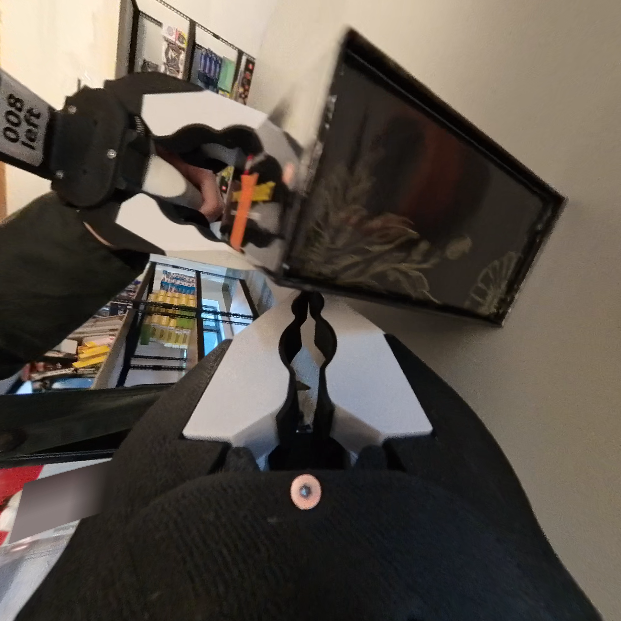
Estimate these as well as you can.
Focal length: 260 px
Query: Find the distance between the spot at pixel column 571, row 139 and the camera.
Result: ~10.9 cm
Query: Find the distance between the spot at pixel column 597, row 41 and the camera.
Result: ~10.6 cm
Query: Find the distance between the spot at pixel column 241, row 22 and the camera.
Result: ~335.3 cm
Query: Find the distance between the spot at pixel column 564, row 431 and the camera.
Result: ~9.8 cm
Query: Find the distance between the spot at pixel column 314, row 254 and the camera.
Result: ~7.2 cm
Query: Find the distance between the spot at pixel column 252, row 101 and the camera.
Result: ~117.7 cm
